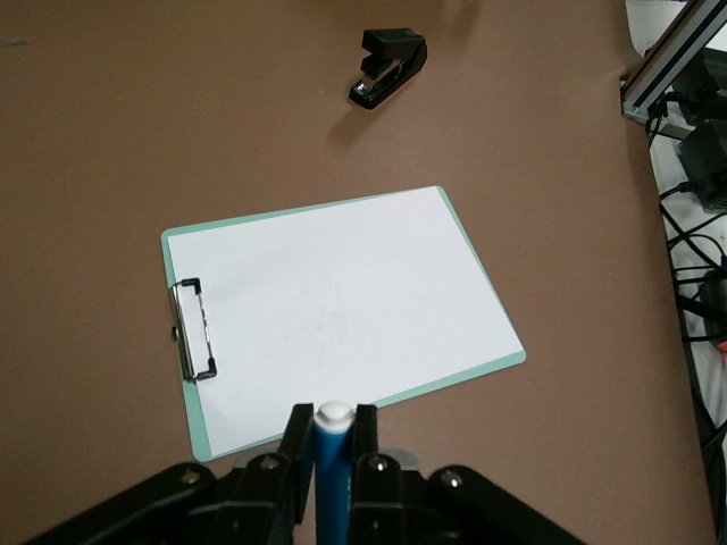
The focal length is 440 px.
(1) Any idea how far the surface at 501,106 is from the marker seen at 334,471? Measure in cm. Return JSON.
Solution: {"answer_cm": 58.8}
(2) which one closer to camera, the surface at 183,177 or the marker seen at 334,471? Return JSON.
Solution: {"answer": "marker seen at 334,471"}
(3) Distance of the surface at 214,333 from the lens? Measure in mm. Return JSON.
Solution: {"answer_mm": 385}
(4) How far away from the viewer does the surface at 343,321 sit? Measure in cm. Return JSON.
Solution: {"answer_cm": 41.2}
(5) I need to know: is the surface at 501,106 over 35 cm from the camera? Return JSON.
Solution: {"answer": true}
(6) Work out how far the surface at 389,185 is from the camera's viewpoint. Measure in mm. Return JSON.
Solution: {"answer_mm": 507}
